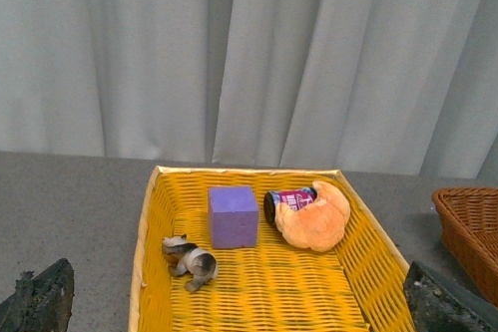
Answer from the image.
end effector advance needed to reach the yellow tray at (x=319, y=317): 23 cm.
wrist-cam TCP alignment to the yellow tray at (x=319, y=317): Right 12 cm, then down 26 cm.
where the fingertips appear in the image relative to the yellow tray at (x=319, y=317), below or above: Above.
